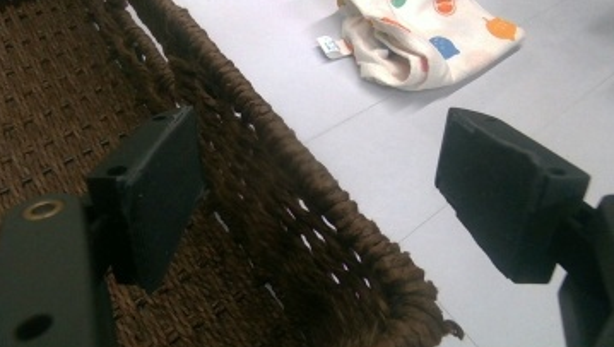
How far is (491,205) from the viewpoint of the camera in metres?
0.091

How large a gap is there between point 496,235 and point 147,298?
0.171 m

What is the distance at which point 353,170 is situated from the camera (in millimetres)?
257

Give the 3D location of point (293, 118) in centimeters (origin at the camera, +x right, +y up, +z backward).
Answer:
(-1.0, 4.1, -27.4)

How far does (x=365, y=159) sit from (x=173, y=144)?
185 millimetres

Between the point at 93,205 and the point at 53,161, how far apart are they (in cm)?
18.4

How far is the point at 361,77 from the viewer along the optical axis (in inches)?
12.02

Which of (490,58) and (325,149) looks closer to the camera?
(325,149)

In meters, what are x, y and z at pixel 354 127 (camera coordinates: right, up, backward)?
(0.035, 0.034, -0.277)

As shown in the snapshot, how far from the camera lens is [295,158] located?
113mm

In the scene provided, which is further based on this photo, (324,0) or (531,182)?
(324,0)

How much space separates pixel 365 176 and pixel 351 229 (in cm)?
15.5

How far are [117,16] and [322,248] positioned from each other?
7.73 inches

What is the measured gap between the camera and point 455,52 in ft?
1.054

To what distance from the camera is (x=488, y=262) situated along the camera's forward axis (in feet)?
0.770

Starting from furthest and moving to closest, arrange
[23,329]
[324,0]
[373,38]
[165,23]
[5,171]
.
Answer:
[324,0] → [373,38] → [5,171] → [165,23] → [23,329]

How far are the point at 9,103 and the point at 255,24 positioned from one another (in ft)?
0.641

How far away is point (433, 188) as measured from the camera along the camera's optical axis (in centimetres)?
25.7

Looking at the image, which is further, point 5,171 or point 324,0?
point 324,0

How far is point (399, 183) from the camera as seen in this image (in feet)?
0.838

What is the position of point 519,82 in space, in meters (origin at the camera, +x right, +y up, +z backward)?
(0.185, 0.079, -0.328)

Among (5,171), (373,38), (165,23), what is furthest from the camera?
(373,38)

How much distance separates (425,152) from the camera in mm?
273
